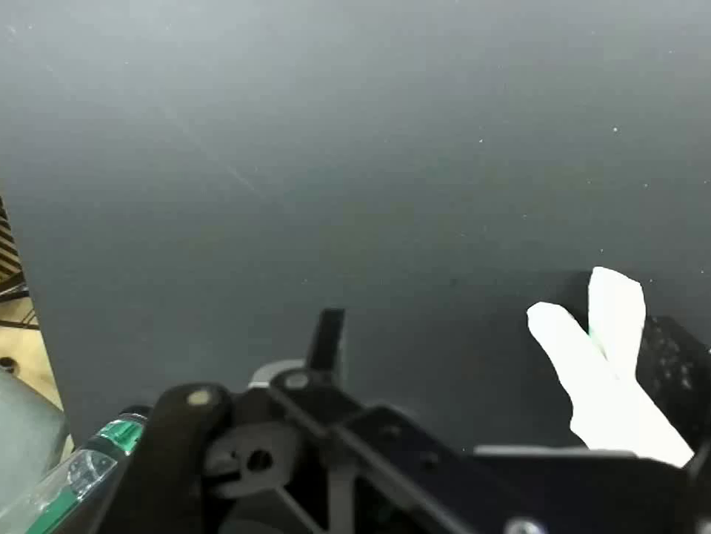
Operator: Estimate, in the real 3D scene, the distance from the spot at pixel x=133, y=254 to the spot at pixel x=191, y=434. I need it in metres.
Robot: Roughly 0.625 m.
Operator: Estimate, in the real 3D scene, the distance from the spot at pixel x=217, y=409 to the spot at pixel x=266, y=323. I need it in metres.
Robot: Roughly 0.557 m.
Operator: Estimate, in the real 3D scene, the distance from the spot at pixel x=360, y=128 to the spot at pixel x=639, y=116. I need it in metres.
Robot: Roughly 0.262 m.
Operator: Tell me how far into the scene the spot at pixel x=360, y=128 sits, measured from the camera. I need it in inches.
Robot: About 21.6 in.
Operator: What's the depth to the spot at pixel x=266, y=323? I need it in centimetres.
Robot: Roughly 65.5 cm.
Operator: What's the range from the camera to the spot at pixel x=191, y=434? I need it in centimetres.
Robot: Its depth is about 9.8 cm.
